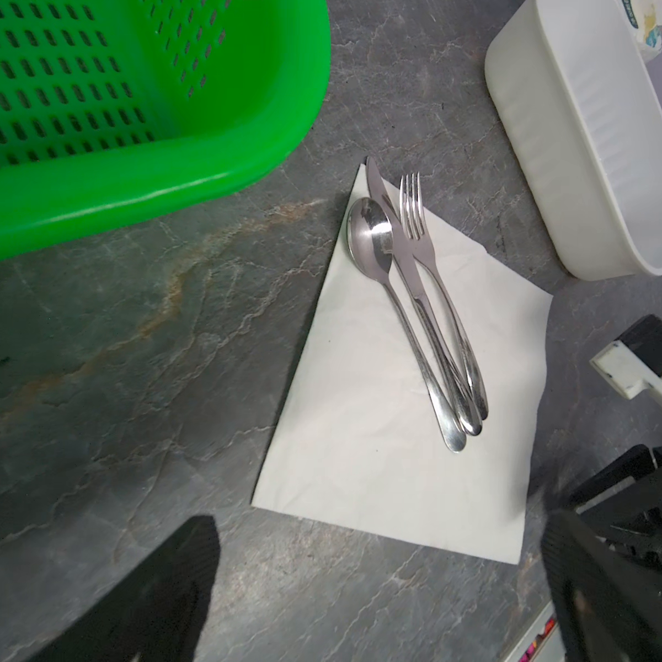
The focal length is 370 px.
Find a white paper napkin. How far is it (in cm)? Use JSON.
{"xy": [361, 467], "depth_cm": 21.3}
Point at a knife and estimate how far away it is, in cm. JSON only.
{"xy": [463, 405], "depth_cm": 25.6}
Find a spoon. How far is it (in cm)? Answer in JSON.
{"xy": [368, 222], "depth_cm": 22.8}
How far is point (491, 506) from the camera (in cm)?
25.9
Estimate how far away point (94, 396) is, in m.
0.157
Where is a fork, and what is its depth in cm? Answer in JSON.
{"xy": [412, 210], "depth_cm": 26.2}
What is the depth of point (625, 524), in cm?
23.8
